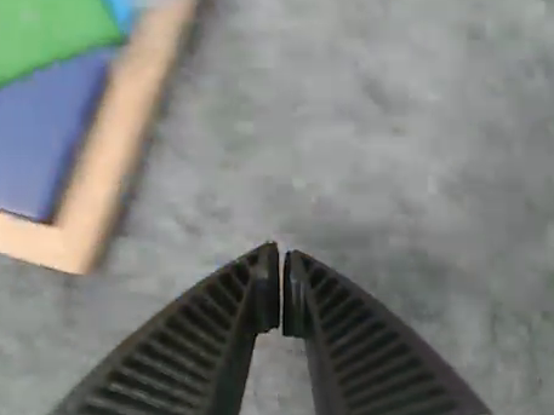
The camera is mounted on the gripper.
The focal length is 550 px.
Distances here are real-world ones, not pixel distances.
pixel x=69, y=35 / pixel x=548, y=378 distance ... 161 mm
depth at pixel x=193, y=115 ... 153 mm
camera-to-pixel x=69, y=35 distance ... 139 mm
